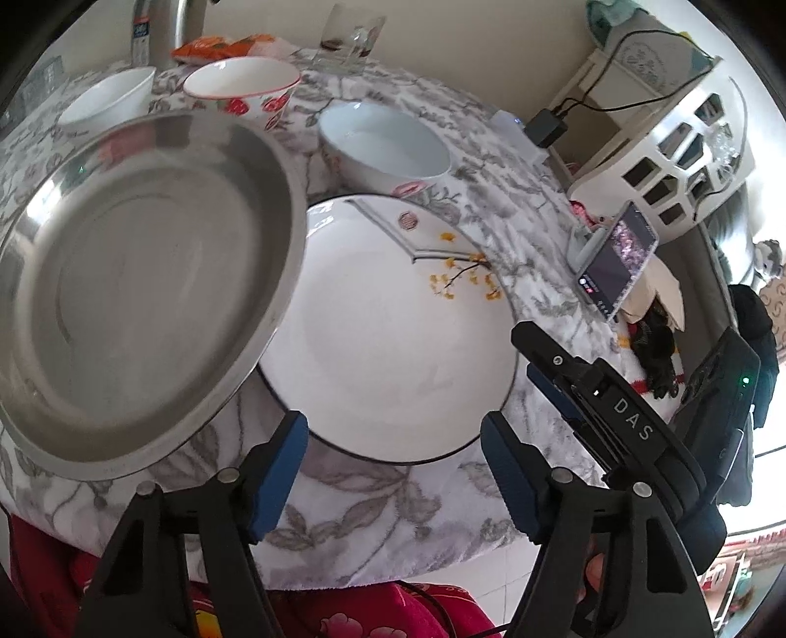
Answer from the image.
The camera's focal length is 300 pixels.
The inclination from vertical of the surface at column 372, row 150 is 78 degrees.
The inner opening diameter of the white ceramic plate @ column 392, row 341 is 17 cm.
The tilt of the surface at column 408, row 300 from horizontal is 2 degrees.
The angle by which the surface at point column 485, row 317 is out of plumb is 49 degrees.
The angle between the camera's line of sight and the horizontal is 59 degrees.
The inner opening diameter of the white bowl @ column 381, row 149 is 11 cm.
